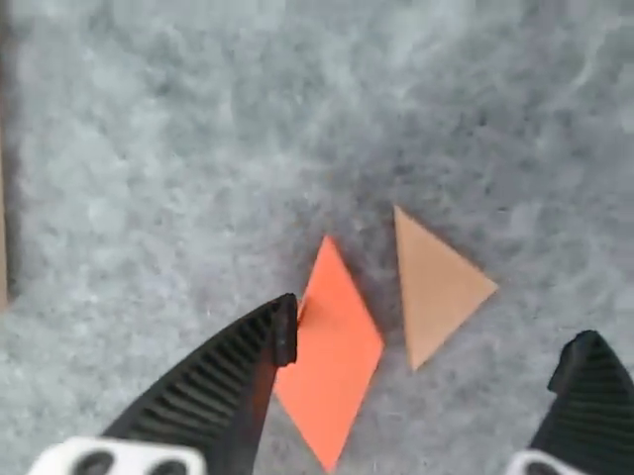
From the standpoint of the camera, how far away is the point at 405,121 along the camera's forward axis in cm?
11.4

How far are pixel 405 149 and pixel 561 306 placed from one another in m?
0.068

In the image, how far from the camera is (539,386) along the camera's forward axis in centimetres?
14.4

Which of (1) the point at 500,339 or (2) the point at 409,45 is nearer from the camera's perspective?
(2) the point at 409,45

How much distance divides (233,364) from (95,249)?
0.192 ft

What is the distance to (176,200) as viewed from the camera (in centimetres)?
12.2

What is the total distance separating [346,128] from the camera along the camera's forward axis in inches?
4.52

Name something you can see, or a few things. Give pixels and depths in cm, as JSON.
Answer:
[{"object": "orange parallelogram", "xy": [332, 350], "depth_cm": 13.0}, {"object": "tan triangle", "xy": [433, 283], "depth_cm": 12.5}]

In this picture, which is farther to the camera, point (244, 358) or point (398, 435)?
point (398, 435)

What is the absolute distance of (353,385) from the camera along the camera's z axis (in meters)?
0.131

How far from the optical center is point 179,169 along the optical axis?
0.391 ft

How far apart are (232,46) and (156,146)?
0.032 m

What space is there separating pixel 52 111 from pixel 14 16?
0.023 m

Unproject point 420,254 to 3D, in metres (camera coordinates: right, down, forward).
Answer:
(0.029, 0.006, 0.122)

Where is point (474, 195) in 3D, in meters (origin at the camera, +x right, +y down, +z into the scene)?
(0.043, -0.010, 0.121)

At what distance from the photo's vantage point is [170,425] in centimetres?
8.1

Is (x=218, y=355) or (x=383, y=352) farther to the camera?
(x=383, y=352)

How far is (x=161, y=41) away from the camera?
0.108 meters
